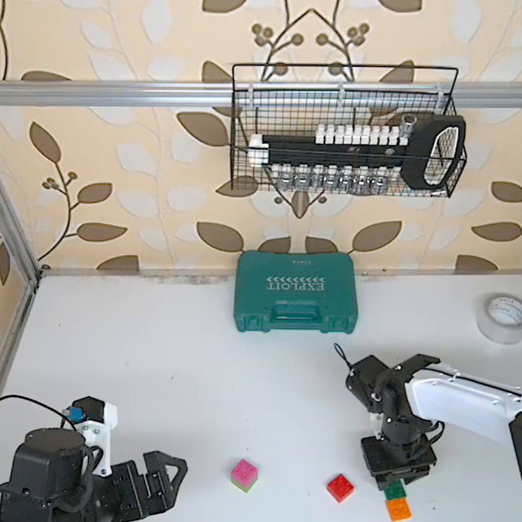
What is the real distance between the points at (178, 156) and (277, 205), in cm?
21.8
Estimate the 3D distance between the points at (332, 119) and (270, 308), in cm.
36.5
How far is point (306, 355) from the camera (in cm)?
92.6
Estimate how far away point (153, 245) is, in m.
1.207
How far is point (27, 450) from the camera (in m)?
0.512
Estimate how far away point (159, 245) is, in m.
1.204
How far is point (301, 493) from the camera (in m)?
0.921
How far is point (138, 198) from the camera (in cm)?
111.8
